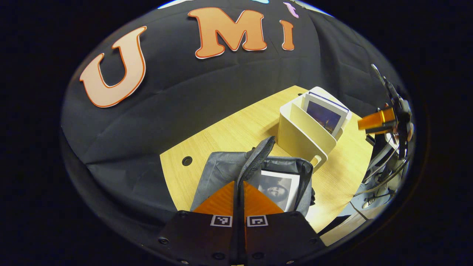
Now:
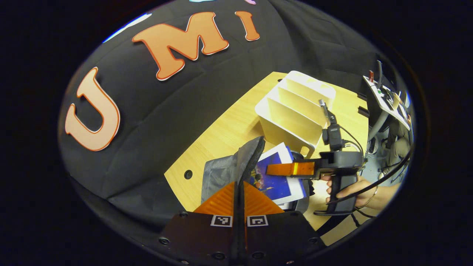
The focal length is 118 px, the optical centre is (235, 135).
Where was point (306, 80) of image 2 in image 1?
[328, 97]
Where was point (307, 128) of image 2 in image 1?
[321, 139]
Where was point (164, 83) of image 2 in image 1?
[199, 62]
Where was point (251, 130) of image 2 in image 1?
[264, 132]
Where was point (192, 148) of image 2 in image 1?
[198, 136]
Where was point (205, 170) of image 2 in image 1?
[209, 161]
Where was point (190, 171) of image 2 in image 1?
[190, 158]
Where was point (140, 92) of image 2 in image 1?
[173, 61]
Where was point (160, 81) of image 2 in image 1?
[197, 58]
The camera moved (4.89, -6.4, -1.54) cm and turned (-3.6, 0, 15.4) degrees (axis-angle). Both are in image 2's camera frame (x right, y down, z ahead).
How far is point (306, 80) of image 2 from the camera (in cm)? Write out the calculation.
In image 1: (328, 97)
Lens distortion: too large to triangulate
Depth ≈ 42.5 cm
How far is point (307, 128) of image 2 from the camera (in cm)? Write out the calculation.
In image 1: (321, 139)
Lens distortion: too large to triangulate
Depth ≈ 37.8 cm
